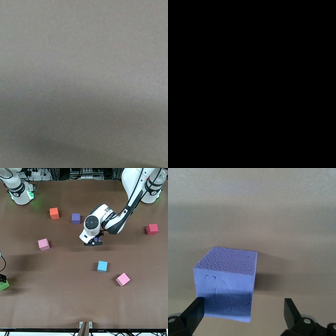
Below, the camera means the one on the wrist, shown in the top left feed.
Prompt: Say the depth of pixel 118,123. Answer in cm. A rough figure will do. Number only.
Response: 20

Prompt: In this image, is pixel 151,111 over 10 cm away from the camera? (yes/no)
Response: yes

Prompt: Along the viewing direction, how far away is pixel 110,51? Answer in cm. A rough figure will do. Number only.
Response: 21

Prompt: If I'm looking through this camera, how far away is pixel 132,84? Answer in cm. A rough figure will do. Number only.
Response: 20

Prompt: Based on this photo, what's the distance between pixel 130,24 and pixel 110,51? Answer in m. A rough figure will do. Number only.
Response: 0.02

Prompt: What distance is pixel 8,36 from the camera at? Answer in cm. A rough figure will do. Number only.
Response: 22

